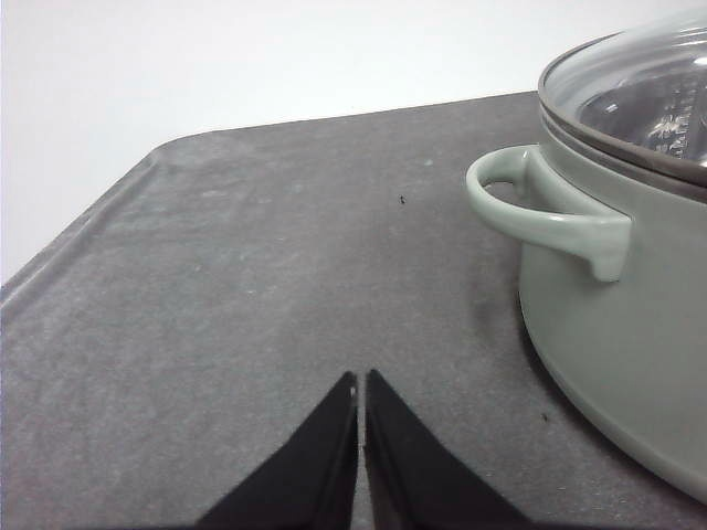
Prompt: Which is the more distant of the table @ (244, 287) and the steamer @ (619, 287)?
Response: the table

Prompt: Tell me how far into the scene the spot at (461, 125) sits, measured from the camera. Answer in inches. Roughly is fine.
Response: around 25 inches

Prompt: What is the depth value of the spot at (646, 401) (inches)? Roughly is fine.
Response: around 7 inches

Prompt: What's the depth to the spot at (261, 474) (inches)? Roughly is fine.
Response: around 3 inches

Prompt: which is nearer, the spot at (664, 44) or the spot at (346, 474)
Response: the spot at (346, 474)

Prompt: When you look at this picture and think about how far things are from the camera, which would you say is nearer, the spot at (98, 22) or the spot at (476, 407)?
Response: the spot at (476, 407)

